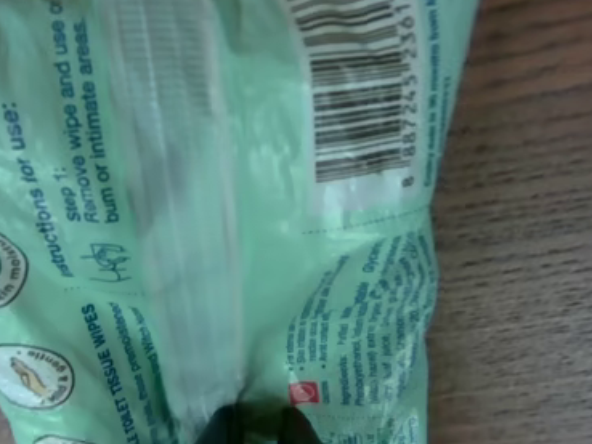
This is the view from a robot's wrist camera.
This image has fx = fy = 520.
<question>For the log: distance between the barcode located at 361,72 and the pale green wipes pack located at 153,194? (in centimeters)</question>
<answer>Approx. 3.1 centimeters.</answer>
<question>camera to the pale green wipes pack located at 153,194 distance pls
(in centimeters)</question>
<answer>Approx. 6.9 centimeters.</answer>
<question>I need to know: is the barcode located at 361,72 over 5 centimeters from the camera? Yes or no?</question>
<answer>Yes.</answer>
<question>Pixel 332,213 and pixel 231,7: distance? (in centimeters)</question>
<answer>Approx. 2.9 centimeters.</answer>
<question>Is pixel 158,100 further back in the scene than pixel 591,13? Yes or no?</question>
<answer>No.</answer>
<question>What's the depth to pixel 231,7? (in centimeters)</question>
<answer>Approx. 6.5 centimeters.</answer>
